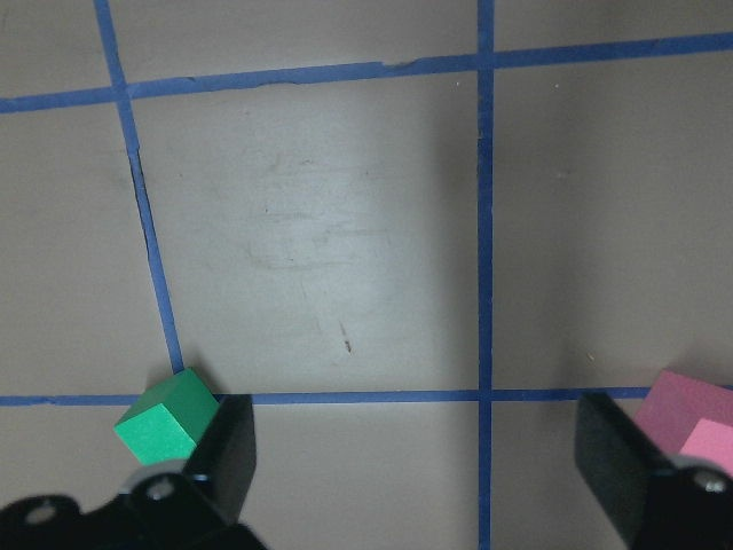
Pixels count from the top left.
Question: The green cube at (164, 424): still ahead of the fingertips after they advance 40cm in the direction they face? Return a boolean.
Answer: false

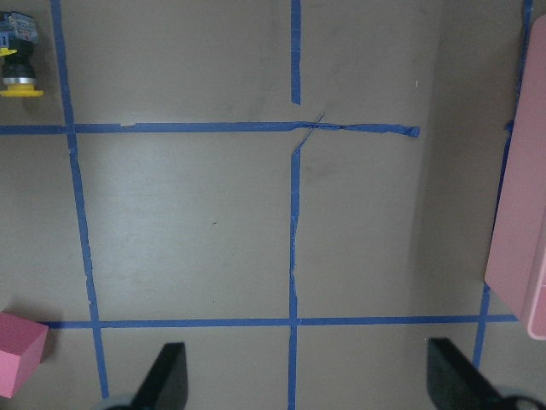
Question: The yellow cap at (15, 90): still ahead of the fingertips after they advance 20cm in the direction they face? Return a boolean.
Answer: true

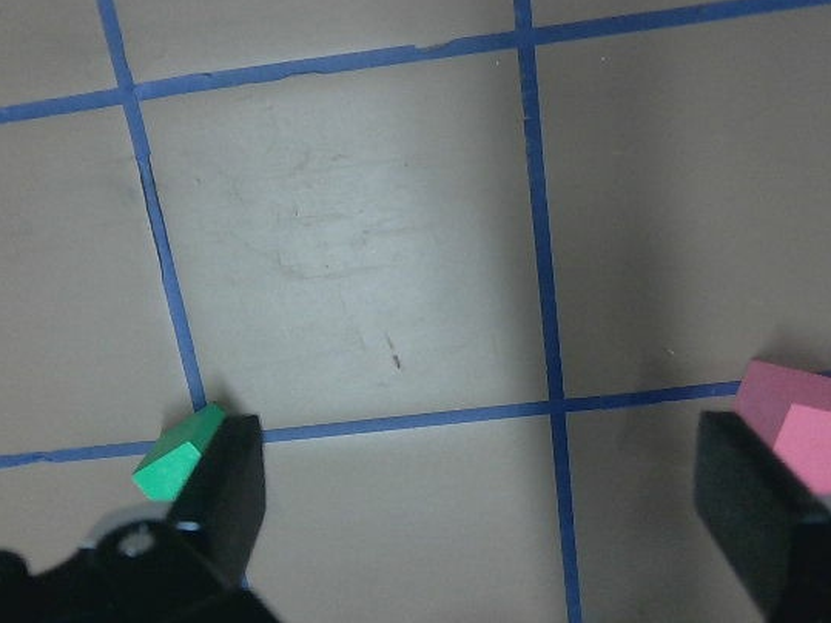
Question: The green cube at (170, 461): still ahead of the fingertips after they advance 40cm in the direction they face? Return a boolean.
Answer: false

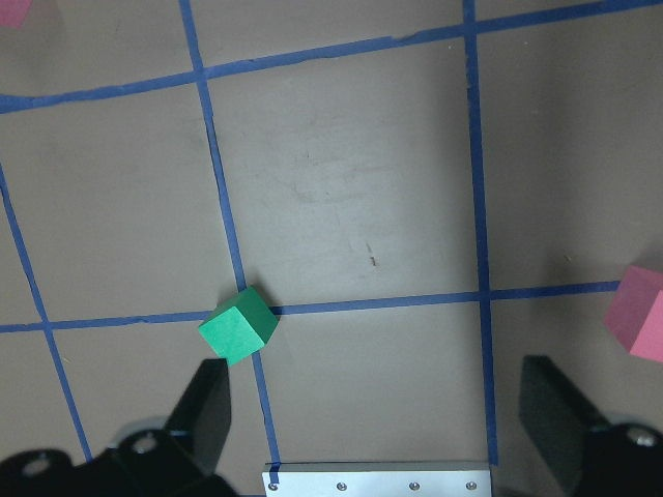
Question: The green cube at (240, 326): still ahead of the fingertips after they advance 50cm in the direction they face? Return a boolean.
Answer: false

